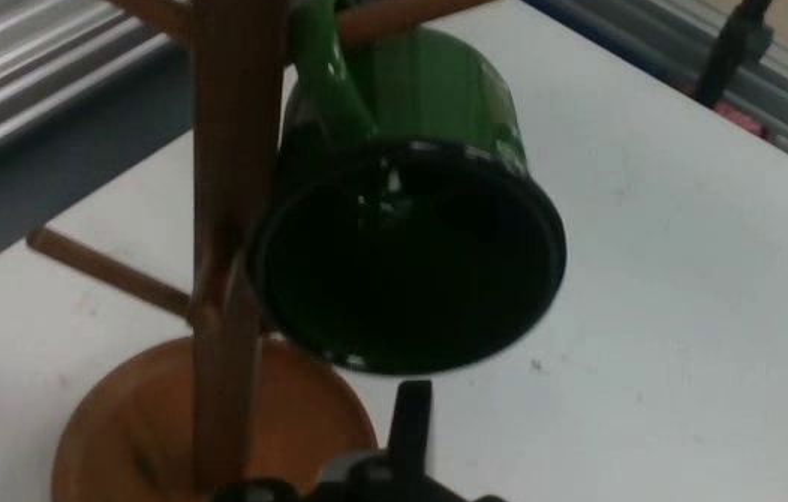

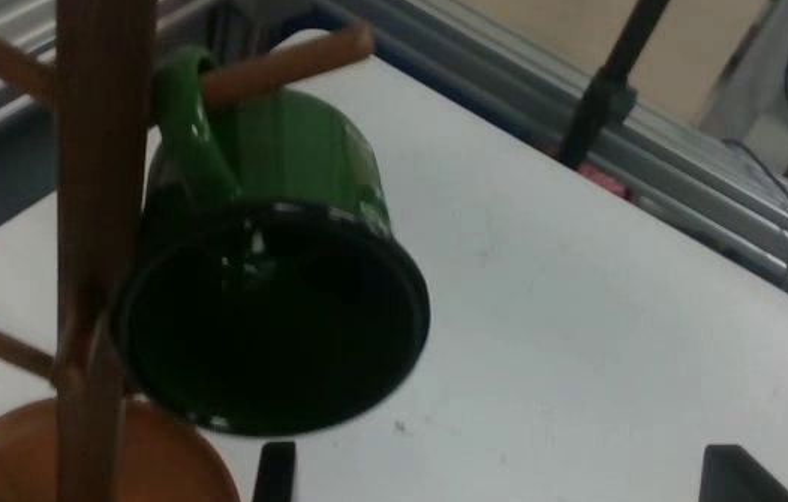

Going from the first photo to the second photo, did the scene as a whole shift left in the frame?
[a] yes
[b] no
a
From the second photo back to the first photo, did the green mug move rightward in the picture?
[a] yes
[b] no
a
